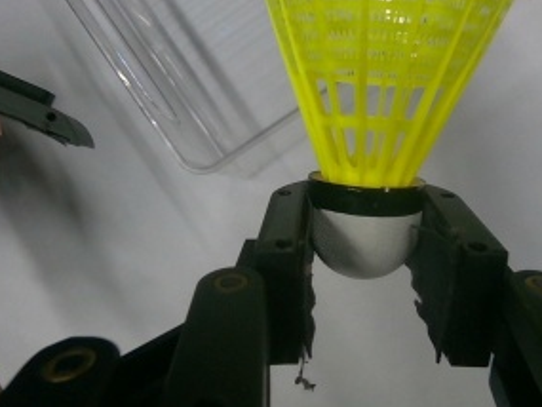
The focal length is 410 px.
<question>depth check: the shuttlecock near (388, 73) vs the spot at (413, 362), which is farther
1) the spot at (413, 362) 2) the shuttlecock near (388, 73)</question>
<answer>1</answer>
